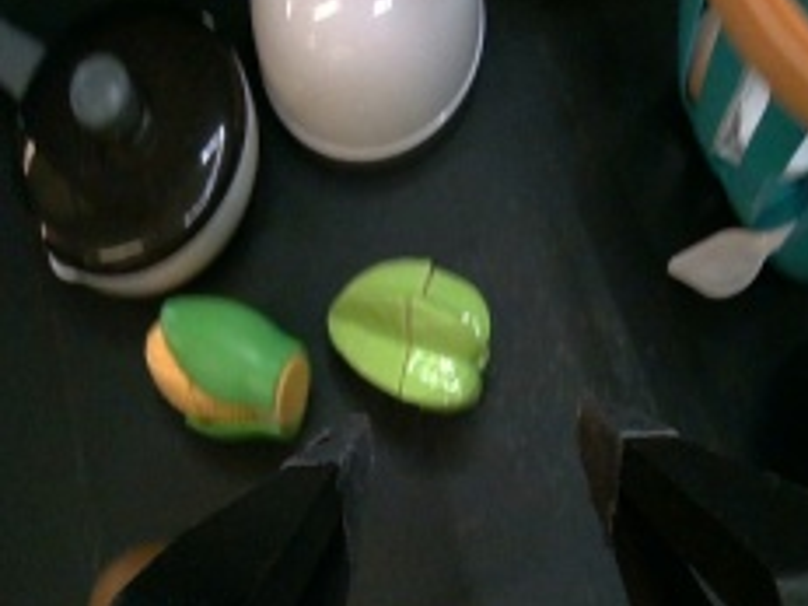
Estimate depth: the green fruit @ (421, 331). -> around 23.6 cm
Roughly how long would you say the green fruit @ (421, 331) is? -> around 7.0 cm
